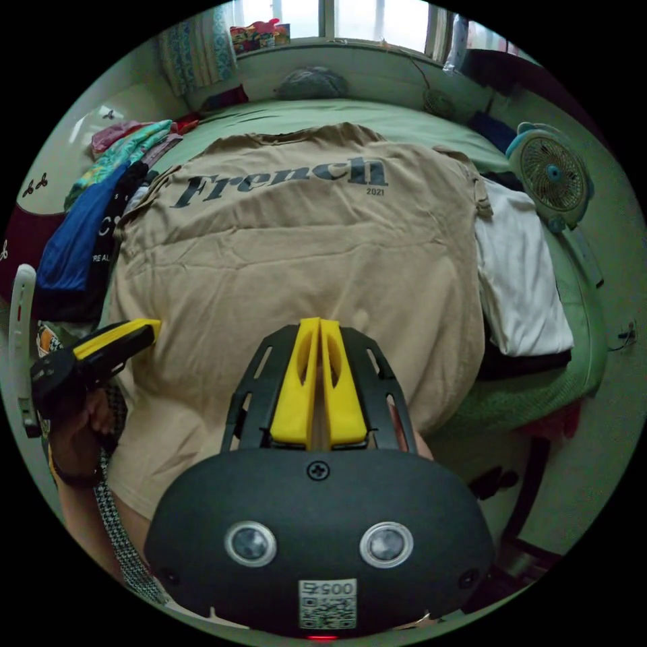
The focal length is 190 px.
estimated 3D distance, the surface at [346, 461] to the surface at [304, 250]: 8.4 inches
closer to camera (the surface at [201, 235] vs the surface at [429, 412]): The surface at [429, 412]
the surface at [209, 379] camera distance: 7.1 inches
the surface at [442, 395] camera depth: 6.0 inches
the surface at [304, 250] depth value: 8.3 inches
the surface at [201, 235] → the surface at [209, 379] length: 8.0 inches
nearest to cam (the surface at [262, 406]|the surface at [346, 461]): The surface at [346, 461]
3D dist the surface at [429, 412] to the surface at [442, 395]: 0.8 inches
